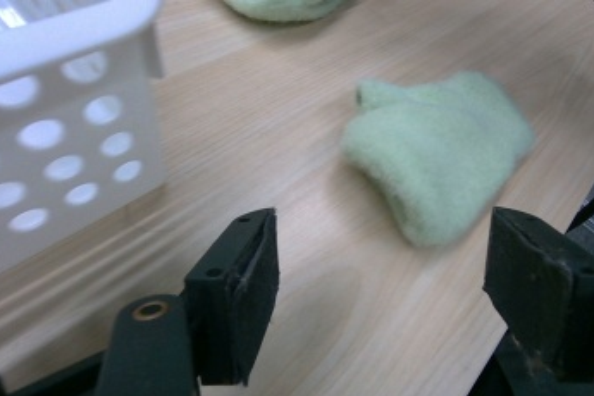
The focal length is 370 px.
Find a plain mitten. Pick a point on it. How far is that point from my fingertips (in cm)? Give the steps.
Where the fingertips would meet: pixel (388, 228), depth ≈ 11.2 cm
Plain mitten: pixel (438, 155), depth ≈ 15.9 cm
Forward = object depth - fingertip depth = 15.9 - 11.2 = 4.7 cm
Right of the fingertips ≈ 2.6 cm
Down from the fingertips ≈ -2.8 cm
Total distance = sqrt(forward^2 + right^2 + down^2) = sqrt(4.7^2 + 2.6^2 + (-2.8)^2) = 6.1 cm
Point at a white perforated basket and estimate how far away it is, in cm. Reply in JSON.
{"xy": [66, 129], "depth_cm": 9.5}
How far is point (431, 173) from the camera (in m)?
0.153
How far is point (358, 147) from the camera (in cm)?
15.5
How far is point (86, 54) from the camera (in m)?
0.073
